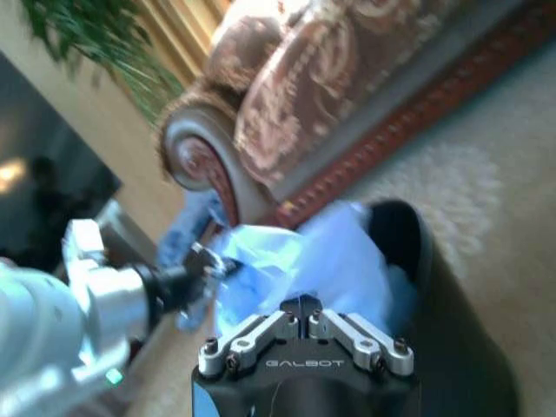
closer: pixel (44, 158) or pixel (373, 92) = pixel (373, 92)
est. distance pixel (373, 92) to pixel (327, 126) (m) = 0.15
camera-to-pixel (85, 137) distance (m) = 2.24
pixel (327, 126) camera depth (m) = 0.80
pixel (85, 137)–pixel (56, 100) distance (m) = 0.26
